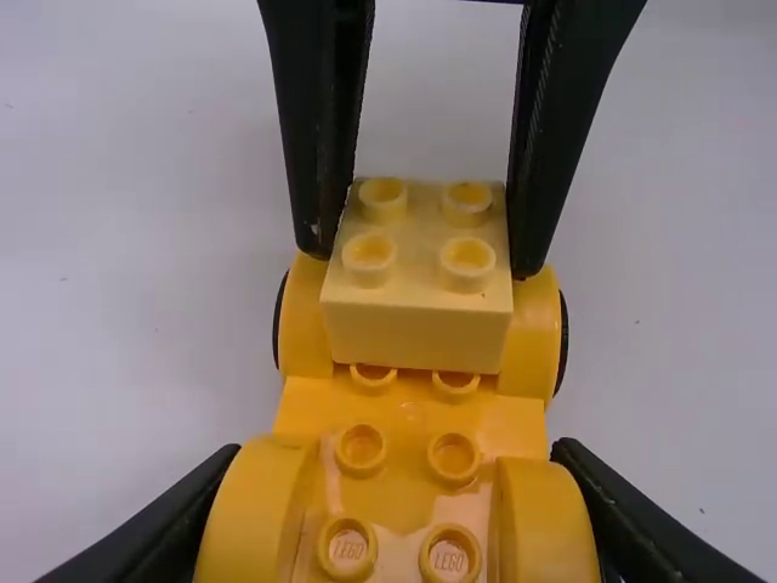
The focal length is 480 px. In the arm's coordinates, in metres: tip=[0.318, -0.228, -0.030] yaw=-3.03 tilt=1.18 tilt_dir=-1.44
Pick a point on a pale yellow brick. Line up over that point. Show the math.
Pale yellow brick: at (420, 335)
Where the gripper would land: (401, 468)
Offset right in the picture ~ 0.004 m
Offset up in the picture ~ 0.015 m
Picture right, in the arm's axes = (cos(yaw), sin(yaw)) = (cos(-3.03), sin(-3.03)) = (-0.994, -0.111)
Picture up, in the arm's axes = (-sin(yaw), cos(yaw)) = (0.111, -0.994)
Move = offset right * picture right + offset up * picture up = 0.004 * (-0.994, -0.111) + 0.015 * (0.111, -0.994) = (-0.002, -0.015) m
Goal = tip + move = (0.318, -0.228) + (-0.002, -0.015) = (0.316, -0.243) m
Length of the move = sqrt((-0.002)**2 + (-0.015)**2) = 0.015 m
Already lined up (within 0.02 m)? 0.015 < 0.02, so yes
